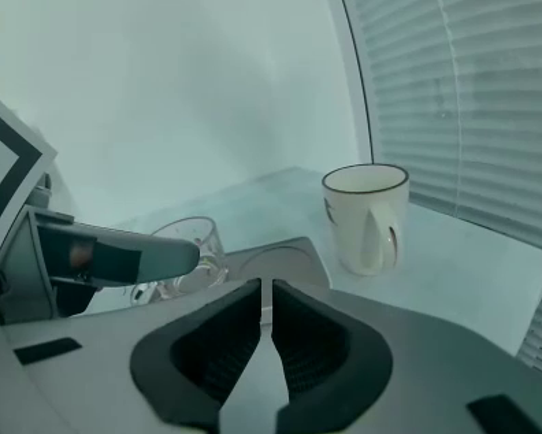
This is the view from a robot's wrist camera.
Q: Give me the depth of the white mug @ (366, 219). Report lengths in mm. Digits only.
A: 153
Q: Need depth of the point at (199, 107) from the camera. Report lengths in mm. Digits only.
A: 465
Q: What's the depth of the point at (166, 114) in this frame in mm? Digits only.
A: 443
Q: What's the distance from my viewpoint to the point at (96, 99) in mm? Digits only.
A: 365
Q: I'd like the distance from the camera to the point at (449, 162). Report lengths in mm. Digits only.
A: 231
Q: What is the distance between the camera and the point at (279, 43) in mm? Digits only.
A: 409
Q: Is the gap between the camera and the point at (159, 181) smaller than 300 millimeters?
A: no
